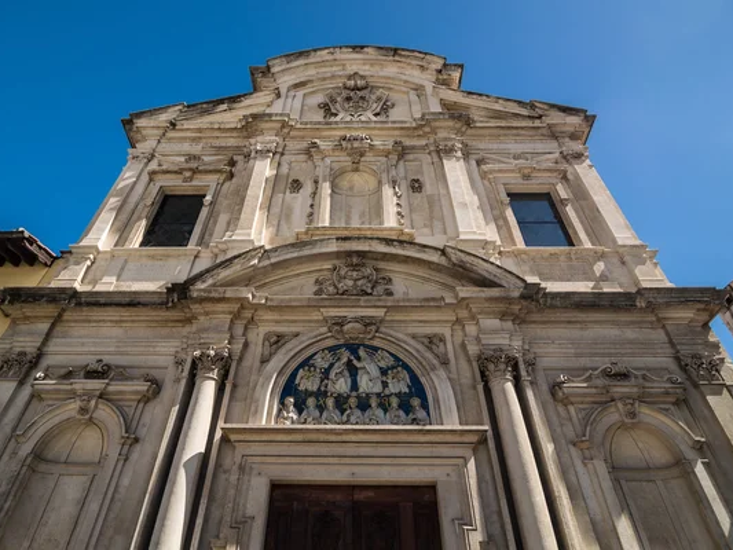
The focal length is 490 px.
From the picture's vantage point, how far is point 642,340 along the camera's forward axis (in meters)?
8.27

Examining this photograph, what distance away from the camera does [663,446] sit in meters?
7.32

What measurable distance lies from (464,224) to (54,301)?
25.7 feet

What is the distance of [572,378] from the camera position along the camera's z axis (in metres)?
7.72

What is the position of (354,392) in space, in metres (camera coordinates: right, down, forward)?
(-0.20, 1.84, 7.65)

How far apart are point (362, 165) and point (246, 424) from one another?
7376 millimetres

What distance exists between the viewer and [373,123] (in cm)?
1314

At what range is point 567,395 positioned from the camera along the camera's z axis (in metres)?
7.52

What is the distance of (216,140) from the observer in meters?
13.1

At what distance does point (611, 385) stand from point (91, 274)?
949 centimetres

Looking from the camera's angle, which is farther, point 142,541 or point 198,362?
point 198,362

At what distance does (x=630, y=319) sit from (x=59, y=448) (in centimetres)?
939

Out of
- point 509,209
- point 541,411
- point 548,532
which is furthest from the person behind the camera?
point 509,209

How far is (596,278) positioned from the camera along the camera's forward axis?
30.9 ft

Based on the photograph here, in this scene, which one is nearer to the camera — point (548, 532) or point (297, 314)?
point (548, 532)

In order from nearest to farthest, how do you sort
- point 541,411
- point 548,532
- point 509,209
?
point 548,532 < point 541,411 < point 509,209

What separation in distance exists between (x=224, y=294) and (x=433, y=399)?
12.6 feet

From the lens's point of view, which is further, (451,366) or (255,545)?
(451,366)

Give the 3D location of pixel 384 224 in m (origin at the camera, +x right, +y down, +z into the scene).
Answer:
(0.38, -1.09, 10.60)

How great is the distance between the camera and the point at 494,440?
6971 millimetres

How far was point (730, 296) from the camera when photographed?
850 cm

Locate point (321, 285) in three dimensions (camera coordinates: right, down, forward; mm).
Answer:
(-843, 190, 9033)

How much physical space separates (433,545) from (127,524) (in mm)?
3938
